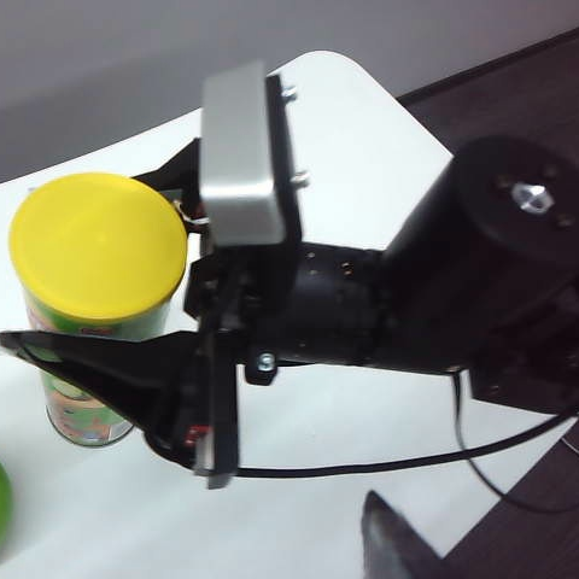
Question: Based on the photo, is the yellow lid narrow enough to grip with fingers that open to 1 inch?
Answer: no

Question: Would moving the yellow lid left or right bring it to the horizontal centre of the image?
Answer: right

